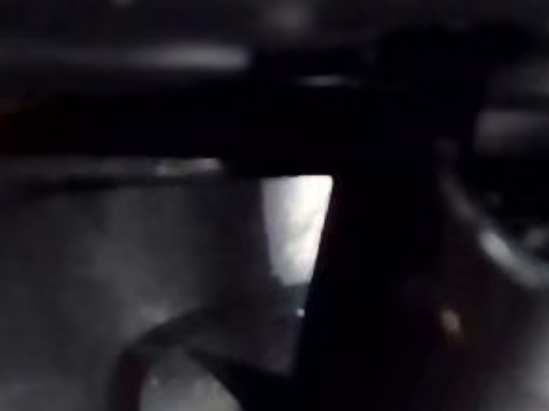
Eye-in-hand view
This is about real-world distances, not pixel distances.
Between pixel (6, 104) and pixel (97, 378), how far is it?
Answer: 50 millimetres
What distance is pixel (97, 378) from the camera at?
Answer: 91 millimetres
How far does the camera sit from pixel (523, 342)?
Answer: 47 millimetres
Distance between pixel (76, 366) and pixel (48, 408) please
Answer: 9 millimetres
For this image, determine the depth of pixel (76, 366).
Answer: 90 millimetres
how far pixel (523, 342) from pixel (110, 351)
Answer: 65 millimetres
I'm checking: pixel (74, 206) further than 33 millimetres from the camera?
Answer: Yes
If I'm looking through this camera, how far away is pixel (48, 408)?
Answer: 90 millimetres
